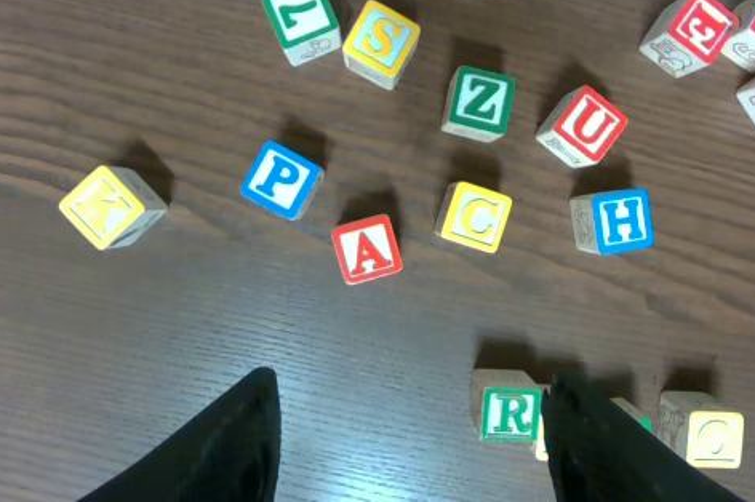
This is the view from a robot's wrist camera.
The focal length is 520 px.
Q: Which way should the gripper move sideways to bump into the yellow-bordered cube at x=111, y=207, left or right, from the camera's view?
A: left
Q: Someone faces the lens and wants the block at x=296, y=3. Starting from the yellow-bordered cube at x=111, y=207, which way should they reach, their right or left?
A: left
